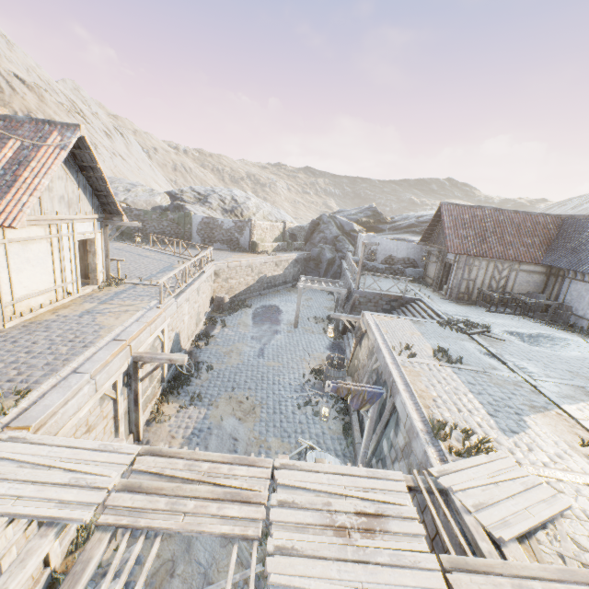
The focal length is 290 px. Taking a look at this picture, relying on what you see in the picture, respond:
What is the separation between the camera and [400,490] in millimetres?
4445

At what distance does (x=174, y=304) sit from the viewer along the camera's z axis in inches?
476

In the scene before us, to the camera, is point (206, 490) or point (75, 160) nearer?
point (206, 490)

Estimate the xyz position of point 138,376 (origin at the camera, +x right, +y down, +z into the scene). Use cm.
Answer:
(-458, 242, 864)

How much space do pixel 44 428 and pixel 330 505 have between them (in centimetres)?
502

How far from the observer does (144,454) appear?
179 inches

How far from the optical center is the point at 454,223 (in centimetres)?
1895

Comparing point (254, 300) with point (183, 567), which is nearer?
point (183, 567)

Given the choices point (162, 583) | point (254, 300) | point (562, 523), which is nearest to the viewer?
point (562, 523)

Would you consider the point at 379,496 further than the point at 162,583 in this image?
No

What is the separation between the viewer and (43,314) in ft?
31.7

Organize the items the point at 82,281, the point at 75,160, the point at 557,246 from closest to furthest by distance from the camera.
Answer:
the point at 75,160, the point at 82,281, the point at 557,246

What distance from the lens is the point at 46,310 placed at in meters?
9.95

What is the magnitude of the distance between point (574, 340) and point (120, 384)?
18.5m

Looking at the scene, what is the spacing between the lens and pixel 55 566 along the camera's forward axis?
228 inches

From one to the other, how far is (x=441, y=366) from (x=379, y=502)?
6.14 m

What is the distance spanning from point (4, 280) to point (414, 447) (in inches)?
451

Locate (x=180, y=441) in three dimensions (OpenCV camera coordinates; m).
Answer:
(-3.63, 4.69, 9.41)

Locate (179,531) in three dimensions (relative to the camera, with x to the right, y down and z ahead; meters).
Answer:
(-1.38, 2.86, 3.56)

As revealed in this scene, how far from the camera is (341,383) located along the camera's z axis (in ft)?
26.7

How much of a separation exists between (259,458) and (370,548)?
1.90m

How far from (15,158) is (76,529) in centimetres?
984

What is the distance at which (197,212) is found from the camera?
30672mm
